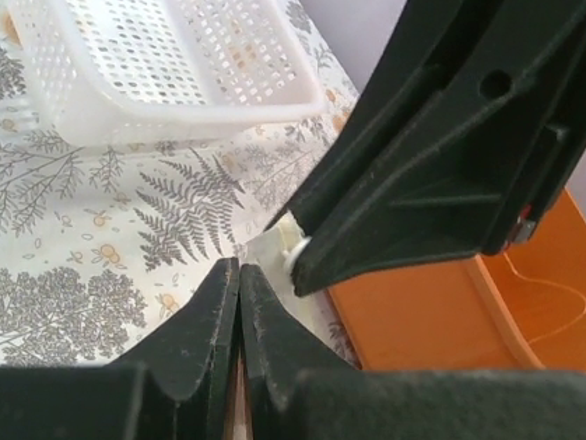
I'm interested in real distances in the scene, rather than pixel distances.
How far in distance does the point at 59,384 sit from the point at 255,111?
0.40m

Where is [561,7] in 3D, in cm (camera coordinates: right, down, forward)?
(7.3, -5.8, 15.4)

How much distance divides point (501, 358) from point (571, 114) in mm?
295

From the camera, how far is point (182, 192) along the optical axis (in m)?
0.48

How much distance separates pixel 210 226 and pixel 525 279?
484 mm

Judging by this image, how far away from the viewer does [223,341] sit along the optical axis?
0.09m

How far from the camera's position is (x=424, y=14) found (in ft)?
0.57

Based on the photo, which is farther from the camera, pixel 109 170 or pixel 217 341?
pixel 109 170

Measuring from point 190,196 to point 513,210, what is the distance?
33.7cm

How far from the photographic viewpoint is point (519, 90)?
0.16 meters

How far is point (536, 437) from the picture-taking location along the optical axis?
3.3 cm

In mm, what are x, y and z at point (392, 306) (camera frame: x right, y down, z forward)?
(86, 75, 489)

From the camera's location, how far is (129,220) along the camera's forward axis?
0.42 m

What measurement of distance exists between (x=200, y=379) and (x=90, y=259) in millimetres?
338

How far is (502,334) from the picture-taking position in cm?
42.3

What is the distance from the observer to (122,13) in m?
0.52

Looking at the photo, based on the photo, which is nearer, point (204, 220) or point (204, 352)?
point (204, 352)

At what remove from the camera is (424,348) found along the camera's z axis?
476 millimetres

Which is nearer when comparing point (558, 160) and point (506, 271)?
point (558, 160)

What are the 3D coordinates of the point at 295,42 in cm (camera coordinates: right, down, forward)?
(0.2, -16.9, 52.4)

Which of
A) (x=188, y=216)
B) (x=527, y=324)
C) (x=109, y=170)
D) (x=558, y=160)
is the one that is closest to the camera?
(x=558, y=160)

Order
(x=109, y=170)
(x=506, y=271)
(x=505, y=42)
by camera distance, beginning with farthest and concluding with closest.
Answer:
(x=506, y=271) > (x=109, y=170) > (x=505, y=42)

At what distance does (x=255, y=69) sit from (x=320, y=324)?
10.11 inches
